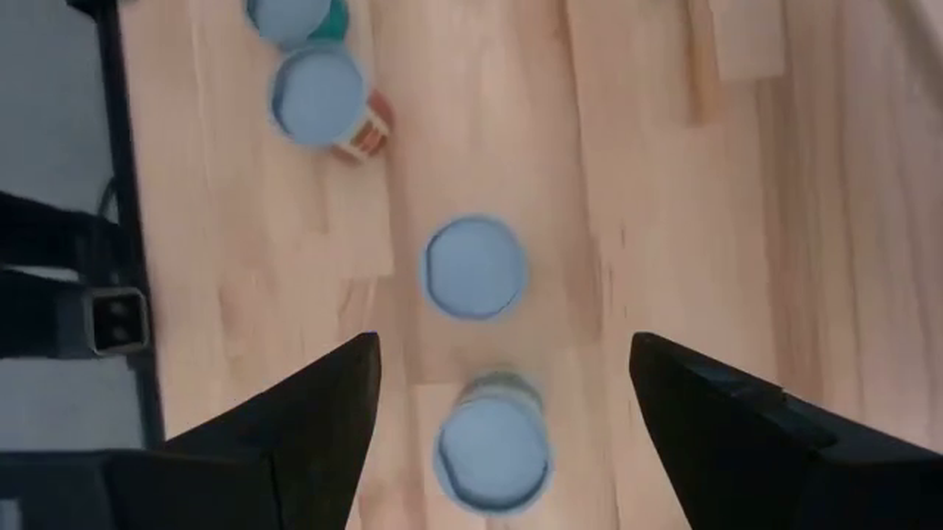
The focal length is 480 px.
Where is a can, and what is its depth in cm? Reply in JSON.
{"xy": [332, 112], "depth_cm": 29.2}
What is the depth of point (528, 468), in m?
0.255
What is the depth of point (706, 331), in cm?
32.0
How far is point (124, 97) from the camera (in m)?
0.364
